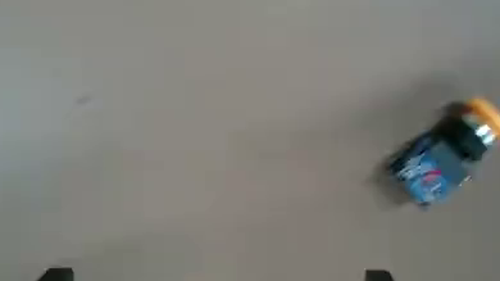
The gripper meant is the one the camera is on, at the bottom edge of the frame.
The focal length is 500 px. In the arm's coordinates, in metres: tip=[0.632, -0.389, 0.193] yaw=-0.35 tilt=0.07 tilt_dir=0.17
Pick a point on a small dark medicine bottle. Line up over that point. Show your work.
Small dark medicine bottle: pixel (435, 161)
Spot straight below the gripper: (223, 163)
Gap right in the picture ≈ 0.140 m
Gap up in the picture ≈ 0.004 m
Picture right, in the arm's axes = (cos(yaw), sin(yaw)) = (cos(-0.35), sin(-0.35)) = (0.939, -0.343)
Picture up, in the arm's axes = (-sin(yaw), cos(yaw)) = (0.343, 0.939)
Move = gap right · picture right + gap up · picture up = 0.140 · (0.939, -0.343) + 0.004 · (0.343, 0.939) = (0.133, -0.044) m
Goal = tip + move = (0.632, -0.389) + (0.133, -0.044) = (0.765, -0.433) m
Length of the move = √(0.133² + (-0.044)²) = 0.140 m
Lined up to begin with (within 0.02 m)? 0.140 ≥ 0.02, so no
